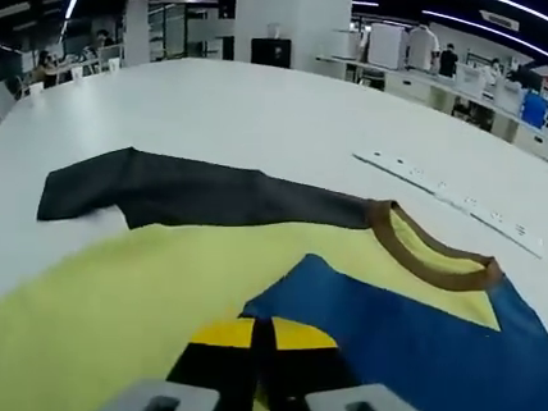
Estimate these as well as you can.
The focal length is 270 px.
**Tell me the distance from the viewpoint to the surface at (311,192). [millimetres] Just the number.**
258

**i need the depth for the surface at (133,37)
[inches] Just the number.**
173.5

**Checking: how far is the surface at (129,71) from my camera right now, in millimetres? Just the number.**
1032

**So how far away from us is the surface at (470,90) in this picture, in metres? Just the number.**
1.527

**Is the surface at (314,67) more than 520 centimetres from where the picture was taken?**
No.

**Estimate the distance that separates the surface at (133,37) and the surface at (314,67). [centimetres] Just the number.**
444.2

